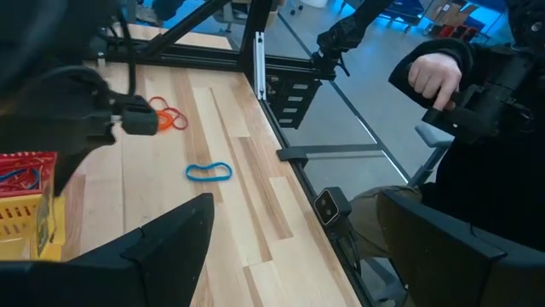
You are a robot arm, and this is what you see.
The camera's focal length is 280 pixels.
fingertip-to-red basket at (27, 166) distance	40.6 cm
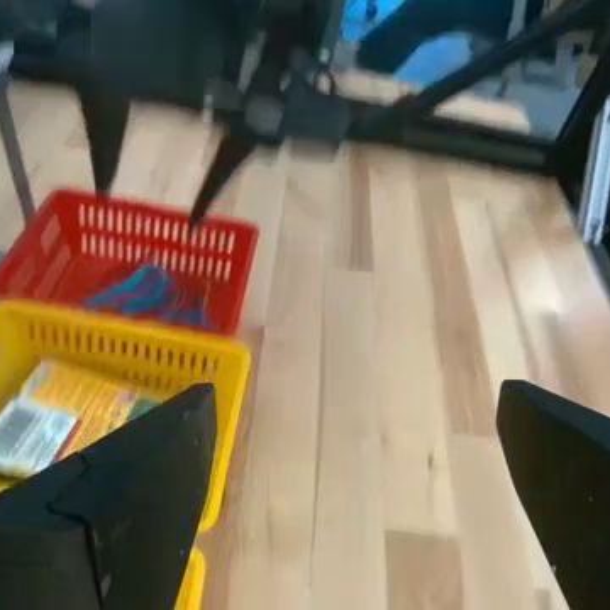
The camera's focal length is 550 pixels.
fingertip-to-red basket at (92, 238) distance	36.0 cm
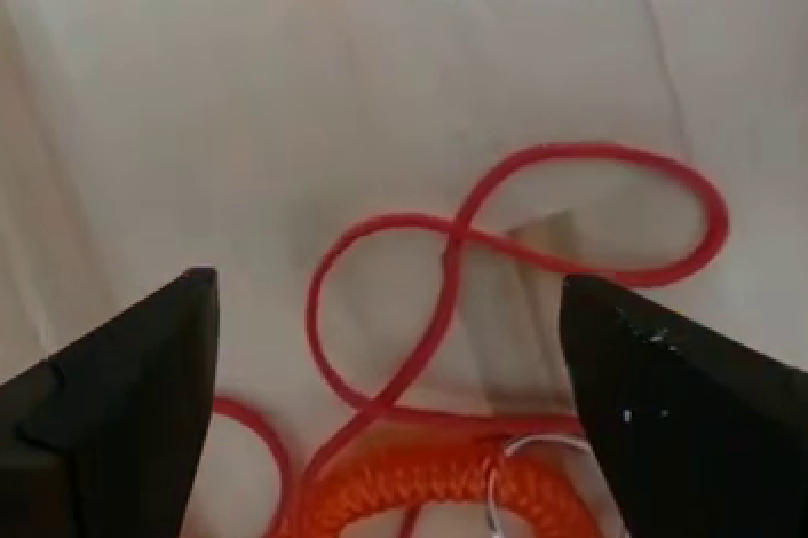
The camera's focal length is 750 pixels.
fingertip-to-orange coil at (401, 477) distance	3.7 cm
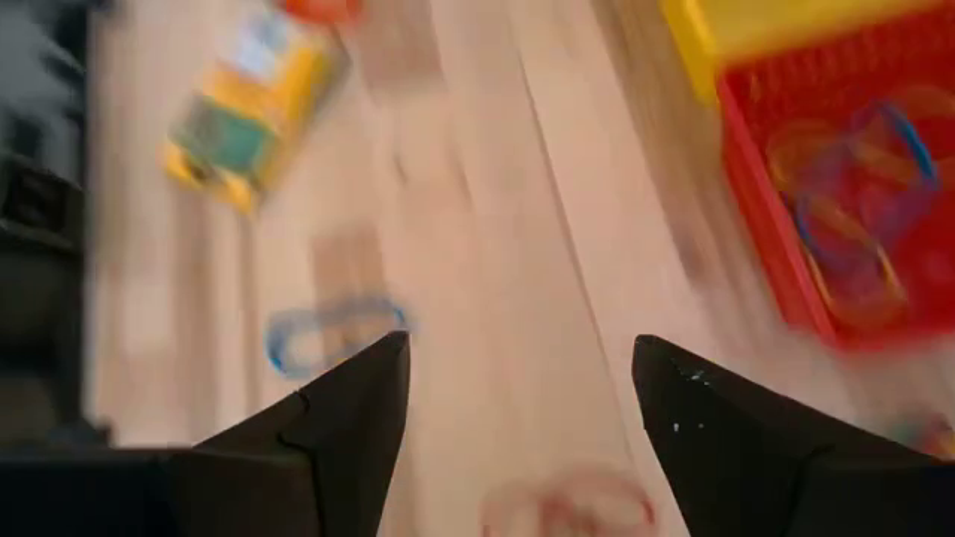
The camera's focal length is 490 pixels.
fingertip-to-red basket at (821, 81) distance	17.9 cm
